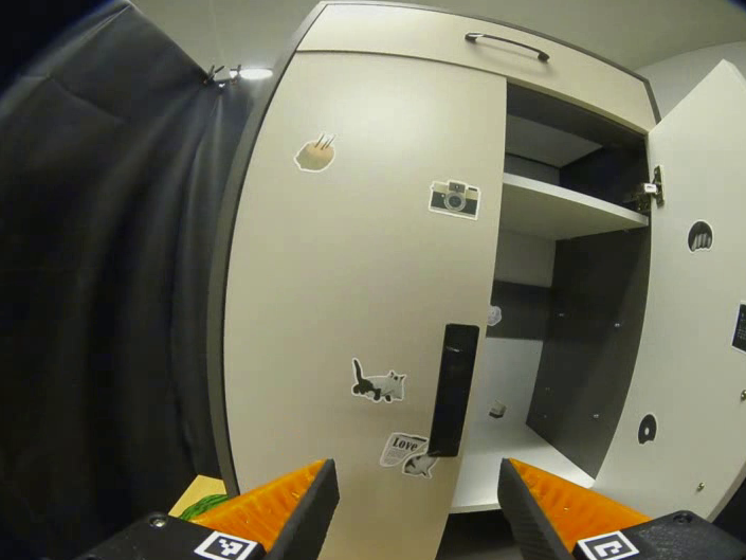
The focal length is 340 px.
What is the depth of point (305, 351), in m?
0.29
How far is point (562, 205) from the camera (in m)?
0.38
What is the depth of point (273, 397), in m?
0.29
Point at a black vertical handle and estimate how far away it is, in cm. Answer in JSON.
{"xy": [464, 333], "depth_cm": 27.5}
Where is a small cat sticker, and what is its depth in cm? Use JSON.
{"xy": [374, 386], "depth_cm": 30.9}
